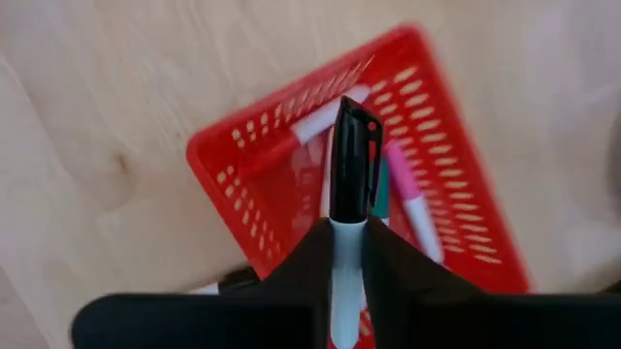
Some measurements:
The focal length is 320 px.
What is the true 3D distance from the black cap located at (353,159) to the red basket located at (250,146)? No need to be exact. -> Roughly 8 cm
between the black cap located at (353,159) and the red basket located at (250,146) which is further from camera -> The red basket
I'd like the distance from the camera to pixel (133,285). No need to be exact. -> Roughly 17 cm
